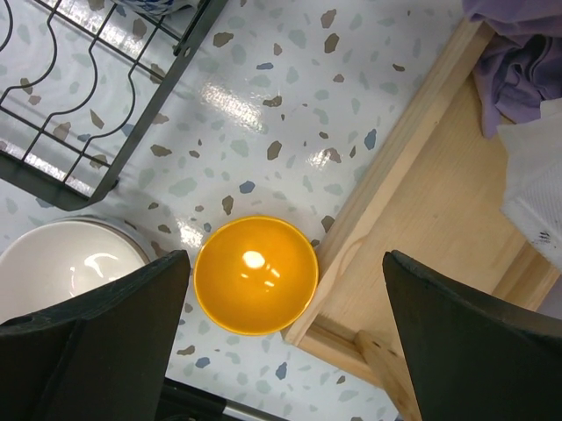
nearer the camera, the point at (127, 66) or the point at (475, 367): point at (475, 367)
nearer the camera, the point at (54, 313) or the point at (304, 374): point at (54, 313)
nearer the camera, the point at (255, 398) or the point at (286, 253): point at (286, 253)
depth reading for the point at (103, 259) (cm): 30
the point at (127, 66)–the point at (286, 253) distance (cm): 23
